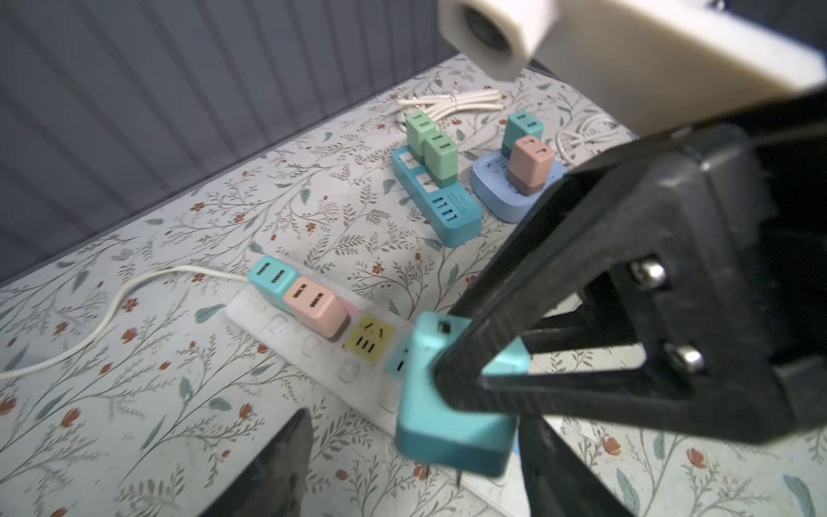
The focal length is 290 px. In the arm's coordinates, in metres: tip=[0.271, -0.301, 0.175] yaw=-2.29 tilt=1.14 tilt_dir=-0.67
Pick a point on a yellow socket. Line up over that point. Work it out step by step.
Yellow socket: pixel (369, 343)
Spot straight below the gripper: (411, 426)
Offset right in the picture ~ -0.048 m
Offset up in the picture ~ 0.084 m
Picture right, in the arm's axes = (cos(yaw), sin(yaw)) = (cos(-2.29), sin(-2.29)) = (-0.659, -0.752)
Picture up, in the arm's axes = (-sin(yaw), cos(yaw)) = (0.752, -0.659)
Move = offset right * picture right + offset up * picture up = -0.048 * (-0.659, -0.752) + 0.084 * (0.752, -0.659) = (0.095, -0.019) m
Goal = tip + move = (0.271, -0.301) + (0.095, -0.019) = (0.366, -0.320) m
Distance to move = sqrt(0.095**2 + (-0.019)**2) = 0.097 m
Lined up to begin with (within 0.02 m)? 0.097 >= 0.02, so no
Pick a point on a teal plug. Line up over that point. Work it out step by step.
Teal plug: pixel (447, 425)
Spot straight below the gripper: (411, 426)
Offset right in the picture ~ 0.011 m
Offset up in the picture ~ 0.001 m
Picture right, in the arm's axes = (cos(yaw), sin(yaw)) = (cos(-2.29), sin(-2.29)) = (-0.659, -0.752)
Picture up, in the arm's axes = (-sin(yaw), cos(yaw)) = (0.752, -0.659)
Move = offset right * picture right + offset up * picture up = 0.011 * (-0.659, -0.752) + 0.001 * (0.752, -0.659) = (-0.006, -0.009) m
Goal = tip + move = (0.271, -0.301) + (-0.006, -0.009) = (0.265, -0.310) m
Distance to move = sqrt((-0.006)**2 + (-0.009)**2) = 0.011 m
Lined up to begin with (within 0.02 m)? 0.011 < 0.02, so yes
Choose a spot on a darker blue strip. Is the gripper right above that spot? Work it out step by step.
Darker blue strip: pixel (440, 210)
Spot straight below the gripper: (411, 426)
Offset right in the picture ~ 0.023 m
Offset up in the picture ~ 0.227 m
Picture right, in the arm's axes = (cos(yaw), sin(yaw)) = (cos(-2.29), sin(-2.29)) = (-0.659, -0.752)
Picture up, in the arm's axes = (-sin(yaw), cos(yaw)) = (0.752, -0.659)
Move = offset right * picture right + offset up * picture up = 0.023 * (-0.659, -0.752) + 0.227 * (0.752, -0.659) = (0.156, -0.167) m
Goal = tip + move = (0.271, -0.301) + (0.156, -0.167) = (0.427, -0.468) m
Distance to move = sqrt(0.156**2 + (-0.167)**2) = 0.229 m
Lined up (within 0.02 m)? 0.229 >= 0.02, so no
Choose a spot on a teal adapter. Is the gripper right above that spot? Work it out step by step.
Teal adapter: pixel (270, 277)
Spot straight below the gripper: (411, 426)
Offset right in the picture ~ -0.125 m
Offset up in the picture ~ 0.121 m
Picture right, in the arm's axes = (cos(yaw), sin(yaw)) = (cos(-2.29), sin(-2.29)) = (-0.659, -0.752)
Picture up, in the arm's axes = (-sin(yaw), cos(yaw)) = (0.752, -0.659)
Move = offset right * picture right + offset up * picture up = -0.125 * (-0.659, -0.752) + 0.121 * (0.752, -0.659) = (0.173, 0.014) m
Goal = tip + move = (0.271, -0.301) + (0.173, 0.014) = (0.444, -0.287) m
Distance to move = sqrt(0.173**2 + 0.014**2) = 0.174 m
Lined up (within 0.02 m)? 0.174 >= 0.02, so no
